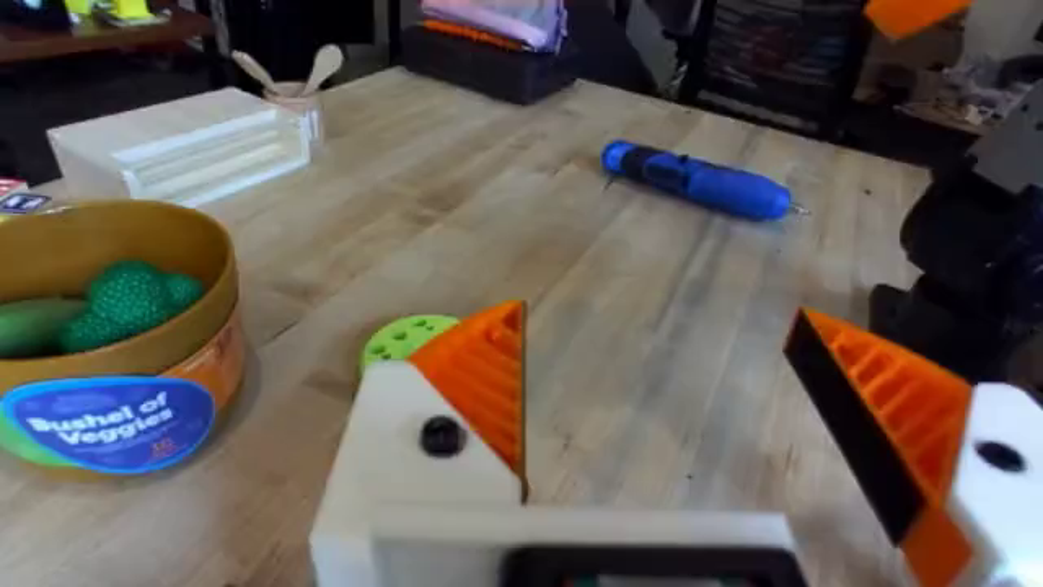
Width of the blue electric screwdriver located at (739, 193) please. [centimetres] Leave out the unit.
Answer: 4.3
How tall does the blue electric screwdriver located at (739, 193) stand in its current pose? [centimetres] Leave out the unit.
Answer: 4.1
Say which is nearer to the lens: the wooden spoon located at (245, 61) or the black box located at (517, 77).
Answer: wooden spoon
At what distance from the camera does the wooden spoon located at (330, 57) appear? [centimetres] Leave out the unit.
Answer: 65.6
